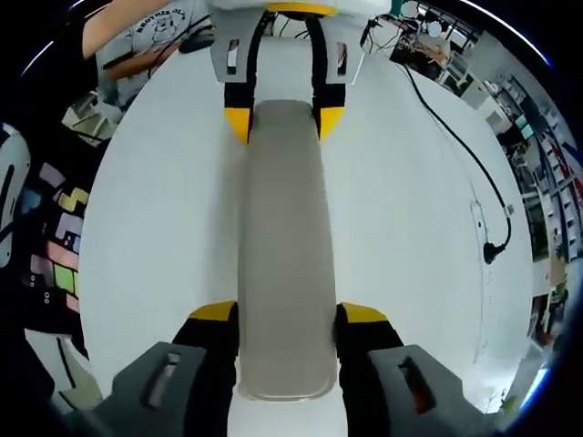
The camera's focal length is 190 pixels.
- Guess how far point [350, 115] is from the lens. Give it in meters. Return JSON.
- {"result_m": 0.227}
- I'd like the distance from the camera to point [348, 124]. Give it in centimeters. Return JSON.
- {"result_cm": 22.0}
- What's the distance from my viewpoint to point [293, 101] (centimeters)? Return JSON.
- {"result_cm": 16.1}
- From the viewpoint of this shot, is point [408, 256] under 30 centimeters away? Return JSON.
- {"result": true}
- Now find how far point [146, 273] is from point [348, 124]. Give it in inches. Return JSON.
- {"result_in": 11.3}
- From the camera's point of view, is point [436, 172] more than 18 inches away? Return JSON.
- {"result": false}
